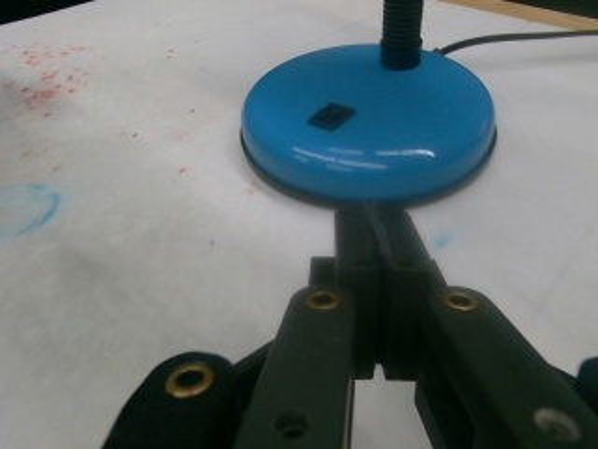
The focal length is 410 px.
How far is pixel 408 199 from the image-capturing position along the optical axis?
0.183m

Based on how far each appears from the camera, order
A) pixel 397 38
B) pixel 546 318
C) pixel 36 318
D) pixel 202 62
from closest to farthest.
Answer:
pixel 546 318 < pixel 36 318 < pixel 397 38 < pixel 202 62

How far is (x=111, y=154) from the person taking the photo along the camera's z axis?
23.9 centimetres

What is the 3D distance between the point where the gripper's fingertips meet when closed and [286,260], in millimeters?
65

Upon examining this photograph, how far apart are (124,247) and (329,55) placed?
162 millimetres

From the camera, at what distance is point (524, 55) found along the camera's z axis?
29.0 cm

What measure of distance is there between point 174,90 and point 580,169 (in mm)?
256

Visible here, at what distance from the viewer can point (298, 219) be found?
0.616 ft

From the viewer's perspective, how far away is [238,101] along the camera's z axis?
0.271 meters

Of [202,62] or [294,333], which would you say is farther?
[202,62]

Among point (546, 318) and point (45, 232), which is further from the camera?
point (45, 232)

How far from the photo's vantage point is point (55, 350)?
0.498 ft

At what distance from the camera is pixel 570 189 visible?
185mm

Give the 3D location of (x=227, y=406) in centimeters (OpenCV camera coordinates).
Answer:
(-0.9, 2.4, 5.4)

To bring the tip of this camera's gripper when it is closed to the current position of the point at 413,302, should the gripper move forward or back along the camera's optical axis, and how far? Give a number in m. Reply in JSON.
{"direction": "back", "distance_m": 0.038}

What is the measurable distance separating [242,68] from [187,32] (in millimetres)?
96

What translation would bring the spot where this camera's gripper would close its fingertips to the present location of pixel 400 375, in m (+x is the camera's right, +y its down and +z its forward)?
(0.001, 0.023, -0.034)

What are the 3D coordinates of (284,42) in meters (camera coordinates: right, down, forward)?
(-0.011, -0.152, 0.339)

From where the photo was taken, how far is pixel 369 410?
124 mm

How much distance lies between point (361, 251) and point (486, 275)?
9.9 centimetres

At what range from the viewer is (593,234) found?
16.5 cm

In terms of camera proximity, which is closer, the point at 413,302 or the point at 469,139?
the point at 413,302

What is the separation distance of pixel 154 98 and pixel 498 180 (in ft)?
0.735

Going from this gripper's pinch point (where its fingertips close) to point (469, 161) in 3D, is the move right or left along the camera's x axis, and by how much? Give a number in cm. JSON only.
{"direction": "right", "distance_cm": 6.2}

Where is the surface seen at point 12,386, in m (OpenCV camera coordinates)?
(-0.095, 0.054, 0.144)

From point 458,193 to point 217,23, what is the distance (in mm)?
294

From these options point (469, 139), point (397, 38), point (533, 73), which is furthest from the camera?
point (533, 73)
